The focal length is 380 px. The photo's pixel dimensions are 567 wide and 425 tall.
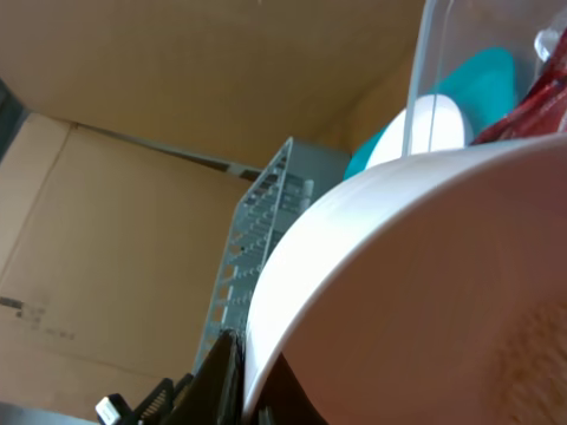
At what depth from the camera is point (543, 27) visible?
0.966ft

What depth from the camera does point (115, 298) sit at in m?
1.05

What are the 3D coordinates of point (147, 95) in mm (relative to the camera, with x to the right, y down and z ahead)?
(-299, -258, 811)

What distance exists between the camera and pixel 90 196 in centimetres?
109.4

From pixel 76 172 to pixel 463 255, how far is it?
1.19 m

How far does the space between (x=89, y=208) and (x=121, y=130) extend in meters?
0.26

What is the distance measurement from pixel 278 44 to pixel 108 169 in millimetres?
775

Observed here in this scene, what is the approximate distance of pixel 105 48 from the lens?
2.250 ft

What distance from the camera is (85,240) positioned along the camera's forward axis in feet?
3.48

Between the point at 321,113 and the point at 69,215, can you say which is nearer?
the point at 321,113

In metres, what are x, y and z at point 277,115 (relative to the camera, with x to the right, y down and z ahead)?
(-0.015, -0.195, 0.770)

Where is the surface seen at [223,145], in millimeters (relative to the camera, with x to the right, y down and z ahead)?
(-152, -169, 960)

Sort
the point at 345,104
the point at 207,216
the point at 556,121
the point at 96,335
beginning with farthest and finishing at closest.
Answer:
the point at 207,216
the point at 96,335
the point at 345,104
the point at 556,121

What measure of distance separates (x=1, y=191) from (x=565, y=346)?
1245mm

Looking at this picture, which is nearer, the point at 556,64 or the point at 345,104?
the point at 556,64

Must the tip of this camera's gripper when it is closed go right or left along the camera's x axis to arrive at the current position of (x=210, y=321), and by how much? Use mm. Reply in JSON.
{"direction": "left", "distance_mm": 178}

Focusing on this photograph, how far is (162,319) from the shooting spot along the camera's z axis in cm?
108.9

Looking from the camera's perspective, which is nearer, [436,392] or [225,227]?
[436,392]

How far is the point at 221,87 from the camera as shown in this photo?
0.72 meters

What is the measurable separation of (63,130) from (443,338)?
1.25 meters

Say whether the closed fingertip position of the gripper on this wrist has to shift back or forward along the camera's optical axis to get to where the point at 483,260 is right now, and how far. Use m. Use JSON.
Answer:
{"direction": "forward", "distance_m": 0.041}

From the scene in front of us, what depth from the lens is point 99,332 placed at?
101.8cm

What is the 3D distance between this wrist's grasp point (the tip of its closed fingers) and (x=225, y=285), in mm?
985

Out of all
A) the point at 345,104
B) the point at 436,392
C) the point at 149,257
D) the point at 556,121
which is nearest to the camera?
the point at 436,392

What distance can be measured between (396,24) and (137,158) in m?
0.91

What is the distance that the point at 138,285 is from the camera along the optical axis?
3.567 feet

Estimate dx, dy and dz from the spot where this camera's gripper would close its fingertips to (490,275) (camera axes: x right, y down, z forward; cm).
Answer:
(8.0, -1.3, 4.4)
